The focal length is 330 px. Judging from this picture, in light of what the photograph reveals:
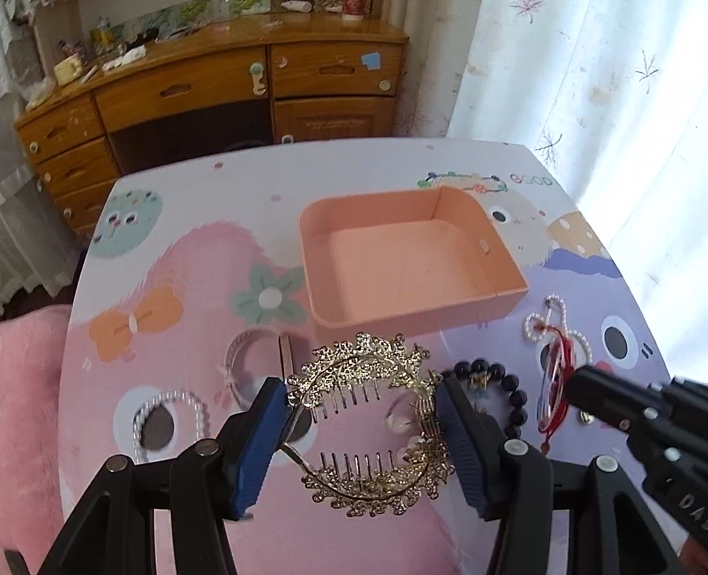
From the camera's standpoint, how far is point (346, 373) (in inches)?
5.09

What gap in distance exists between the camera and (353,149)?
1.367 ft

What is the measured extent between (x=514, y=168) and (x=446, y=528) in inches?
18.51

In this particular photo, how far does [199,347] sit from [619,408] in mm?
297

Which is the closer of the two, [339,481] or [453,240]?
[339,481]

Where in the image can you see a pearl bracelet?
(171, 418)

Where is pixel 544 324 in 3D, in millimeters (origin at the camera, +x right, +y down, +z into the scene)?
(188, 36, 282)

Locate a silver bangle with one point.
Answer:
(245,359)

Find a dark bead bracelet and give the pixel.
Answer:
(499, 381)

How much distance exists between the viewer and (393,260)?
31.2cm

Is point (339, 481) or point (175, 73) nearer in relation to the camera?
point (339, 481)

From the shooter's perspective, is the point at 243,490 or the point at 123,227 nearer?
the point at 243,490

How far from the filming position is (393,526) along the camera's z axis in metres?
0.185

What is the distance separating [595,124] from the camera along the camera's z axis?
1.015 ft

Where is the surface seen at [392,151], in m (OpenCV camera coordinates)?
(0.052, -0.186, 0.420)

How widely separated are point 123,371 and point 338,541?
227mm

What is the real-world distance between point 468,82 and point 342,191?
13.49 inches

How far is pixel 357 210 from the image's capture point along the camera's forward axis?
0.310 m

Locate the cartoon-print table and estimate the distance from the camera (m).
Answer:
(351, 572), 0.164 m

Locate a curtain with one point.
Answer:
[637, 94]

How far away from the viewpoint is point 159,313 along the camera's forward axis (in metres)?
0.266

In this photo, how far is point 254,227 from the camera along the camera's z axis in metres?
0.328

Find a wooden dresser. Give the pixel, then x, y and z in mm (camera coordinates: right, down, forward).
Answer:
(213, 94), at (-363, -495, 675)
